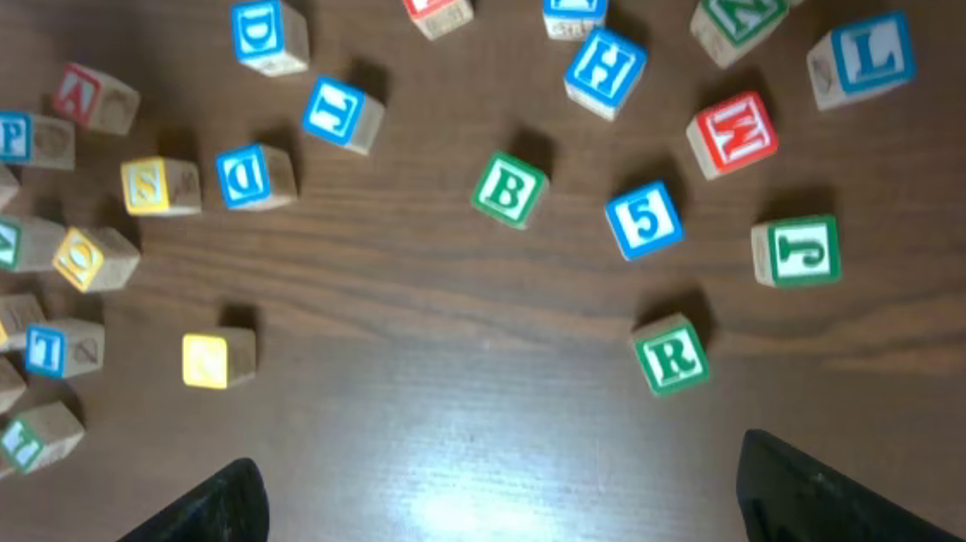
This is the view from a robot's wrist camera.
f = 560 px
Suppose the green-lettered cube at pixel <795, 244> is rotated so it points at the green block at pixel <513, 180>. Does it then point left or right in the camera's view? -> left
Would a sideways shift to the camera's right take the gripper toward or away from the green-lettered cube at pixel <795, 244>? -> toward
